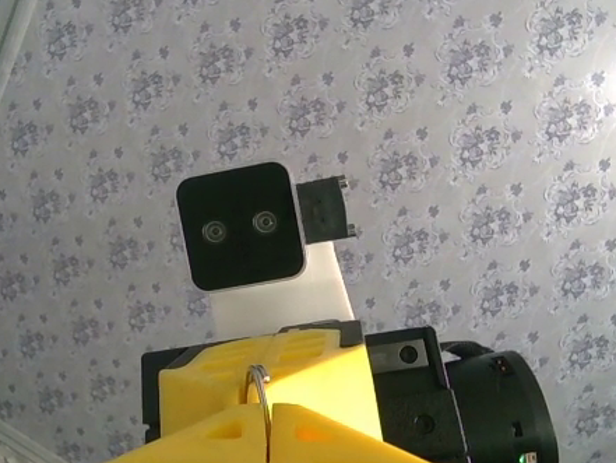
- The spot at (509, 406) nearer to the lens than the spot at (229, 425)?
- No.
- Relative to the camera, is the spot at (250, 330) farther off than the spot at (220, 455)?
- Yes.
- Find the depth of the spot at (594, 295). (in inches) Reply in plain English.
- It's about 24.5 inches away.
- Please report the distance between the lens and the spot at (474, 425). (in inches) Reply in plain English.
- It's 9.2 inches away.
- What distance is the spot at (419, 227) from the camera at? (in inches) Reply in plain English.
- Approximately 24.5 inches.
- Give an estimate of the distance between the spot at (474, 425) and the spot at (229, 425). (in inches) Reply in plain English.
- About 7.1 inches apart.
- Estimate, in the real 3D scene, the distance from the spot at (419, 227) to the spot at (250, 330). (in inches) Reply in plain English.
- roughly 17.8 inches
